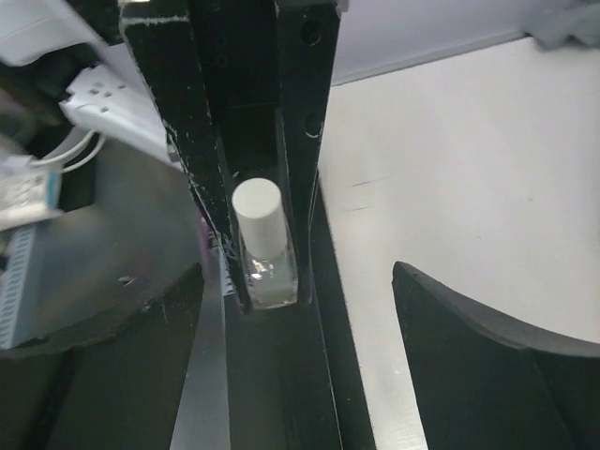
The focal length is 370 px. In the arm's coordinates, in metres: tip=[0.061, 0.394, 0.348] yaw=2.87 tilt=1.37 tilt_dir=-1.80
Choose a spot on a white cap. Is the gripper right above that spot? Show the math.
White cap: at (257, 197)
Spot straight below the gripper: (297, 272)
Offset right in the picture ≈ -0.005 m
Offset up in the picture ≈ 0.010 m
Picture right, in the arm's axes = (cos(yaw), sin(yaw)) = (cos(2.87), sin(2.87)) = (-0.963, 0.268)
Picture up, in the arm's axes = (-sin(yaw), cos(yaw)) = (-0.268, -0.963)
Move = offset right · picture right + offset up · picture up = -0.005 · (-0.963, 0.268) + 0.010 · (-0.268, -0.963) = (0.002, -0.011) m
New position = tip + move = (0.061, 0.394) + (0.002, -0.011) = (0.063, 0.383) m
Length of the move = √(0.002² + (-0.011)²) = 0.011 m
Lined up (within 0.02 m)? 0.011 < 0.02, so yes
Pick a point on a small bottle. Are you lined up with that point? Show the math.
Small bottle: at (267, 257)
Spot straight below the gripper: (297, 272)
Offset right in the picture ≈ -0.008 m
Offset up in the picture ≈ 0.000 m
Picture right, in the arm's axes = (cos(yaw), sin(yaw)) = (cos(2.87), sin(2.87)) = (-0.963, 0.268)
Picture up, in the arm's axes = (-sin(yaw), cos(yaw)) = (-0.268, -0.963)
Move = offset right · picture right + offset up · picture up = -0.008 · (-0.963, 0.268) + 0.000 · (-0.268, -0.963) = (0.008, -0.002) m
New position = tip + move = (0.061, 0.394) + (0.008, -0.002) = (0.069, 0.392) m
Length of the move = √(0.008² + (-0.002)²) = 0.008 m
Lined up (within 0.02 m)? 0.008 < 0.02, so yes
